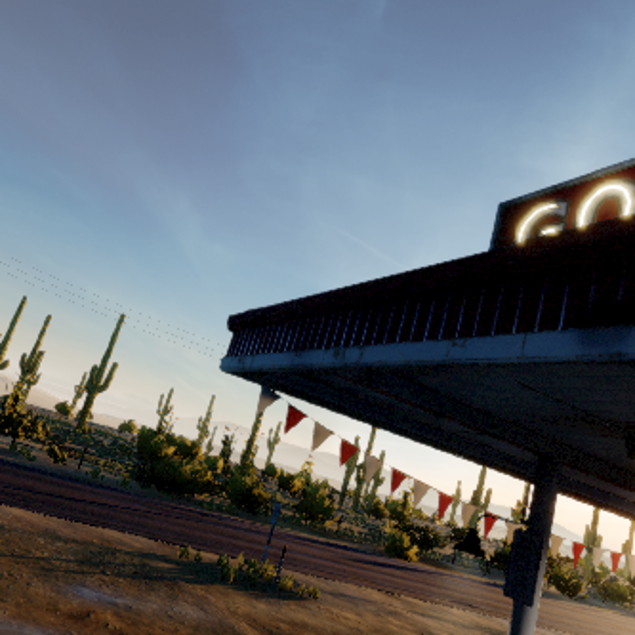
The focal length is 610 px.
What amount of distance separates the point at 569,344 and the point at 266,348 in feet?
14.5

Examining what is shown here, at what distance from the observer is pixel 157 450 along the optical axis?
3884 centimetres

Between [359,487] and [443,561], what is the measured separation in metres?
20.4

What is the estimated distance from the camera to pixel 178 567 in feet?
46.0

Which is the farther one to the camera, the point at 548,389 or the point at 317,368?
the point at 317,368

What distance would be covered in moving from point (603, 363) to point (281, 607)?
12029 mm

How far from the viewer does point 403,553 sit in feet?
99.9

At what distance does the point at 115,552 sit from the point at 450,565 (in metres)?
25.7

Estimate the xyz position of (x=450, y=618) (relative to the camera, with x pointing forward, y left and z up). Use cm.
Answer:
(1826, -377, -862)

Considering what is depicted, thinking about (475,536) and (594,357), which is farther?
(475,536)

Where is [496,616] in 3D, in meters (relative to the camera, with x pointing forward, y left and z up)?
(20.70, -5.75, -9.67)

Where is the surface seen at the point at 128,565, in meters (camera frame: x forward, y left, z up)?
(12.75, 3.94, -5.11)

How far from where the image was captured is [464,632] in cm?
1704

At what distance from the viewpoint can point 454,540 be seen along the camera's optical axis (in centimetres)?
5677

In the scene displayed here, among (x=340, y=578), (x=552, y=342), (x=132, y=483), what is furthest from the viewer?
(x=132, y=483)

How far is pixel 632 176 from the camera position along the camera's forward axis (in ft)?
20.5

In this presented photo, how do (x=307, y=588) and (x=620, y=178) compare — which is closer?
(x=620, y=178)

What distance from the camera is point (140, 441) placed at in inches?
1899

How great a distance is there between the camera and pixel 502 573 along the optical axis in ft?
131

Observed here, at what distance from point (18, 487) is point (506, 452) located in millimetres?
13690

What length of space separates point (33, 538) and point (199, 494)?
1658cm

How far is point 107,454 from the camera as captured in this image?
37.1 m

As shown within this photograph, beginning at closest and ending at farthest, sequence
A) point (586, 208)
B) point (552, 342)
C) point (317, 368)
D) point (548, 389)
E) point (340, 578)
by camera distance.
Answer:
point (552, 342) < point (548, 389) < point (317, 368) < point (586, 208) < point (340, 578)
